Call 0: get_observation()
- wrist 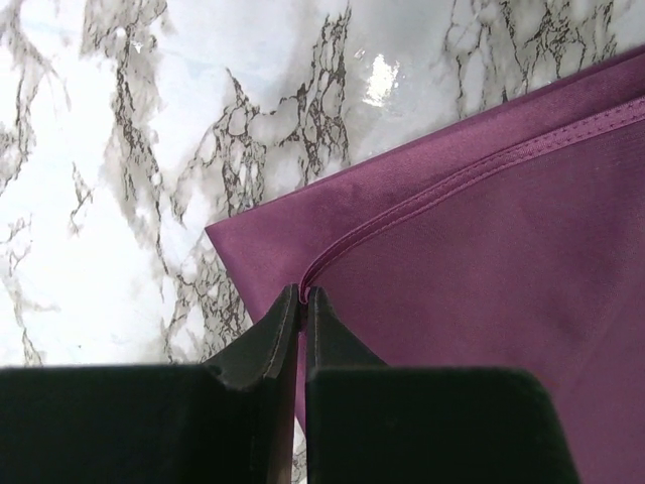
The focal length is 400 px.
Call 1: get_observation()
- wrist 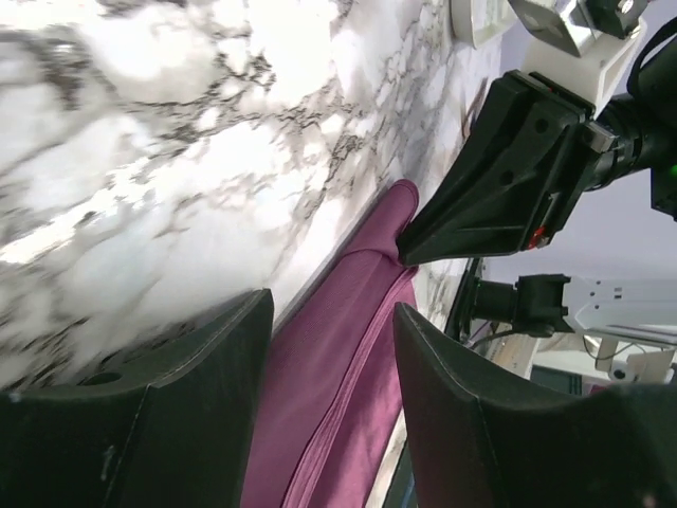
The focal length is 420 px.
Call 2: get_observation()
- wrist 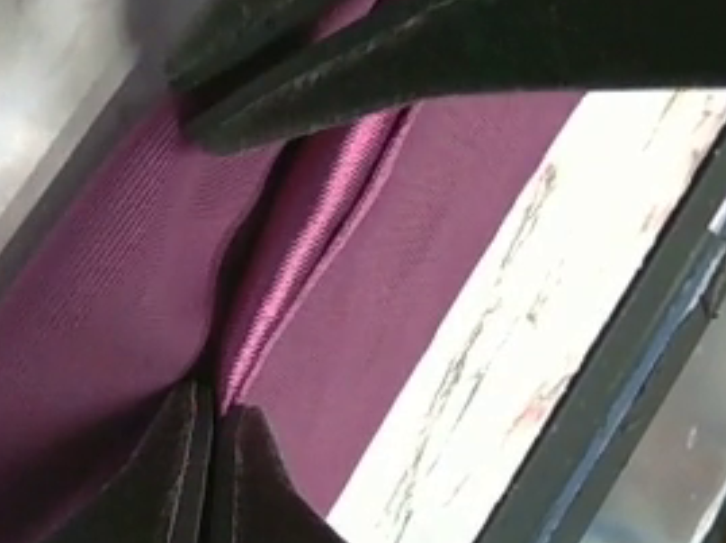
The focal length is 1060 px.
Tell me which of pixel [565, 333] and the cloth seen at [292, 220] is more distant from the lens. pixel [565, 333]
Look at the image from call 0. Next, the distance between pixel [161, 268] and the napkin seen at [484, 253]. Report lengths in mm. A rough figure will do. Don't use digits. one hundred fifty-two millimetres
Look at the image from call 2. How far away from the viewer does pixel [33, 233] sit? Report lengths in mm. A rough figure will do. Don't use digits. one hundred twenty-four millimetres
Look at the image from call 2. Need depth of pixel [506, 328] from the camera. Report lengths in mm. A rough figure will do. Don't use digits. two hundred seventy-eight millimetres
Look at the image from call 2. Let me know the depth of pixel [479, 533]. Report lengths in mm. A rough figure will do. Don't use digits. three hundred sixty millimetres
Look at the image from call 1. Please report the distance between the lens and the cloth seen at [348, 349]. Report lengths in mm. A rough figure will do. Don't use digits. two hundred twelve millimetres
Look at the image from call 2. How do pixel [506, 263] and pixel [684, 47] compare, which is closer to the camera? pixel [684, 47]
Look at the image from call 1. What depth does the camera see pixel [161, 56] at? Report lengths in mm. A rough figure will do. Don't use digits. one hundred two millimetres
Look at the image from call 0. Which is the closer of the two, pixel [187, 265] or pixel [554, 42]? pixel [554, 42]
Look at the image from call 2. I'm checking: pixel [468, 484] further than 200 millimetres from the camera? yes
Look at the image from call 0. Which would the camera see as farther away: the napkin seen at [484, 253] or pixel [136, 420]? the napkin seen at [484, 253]
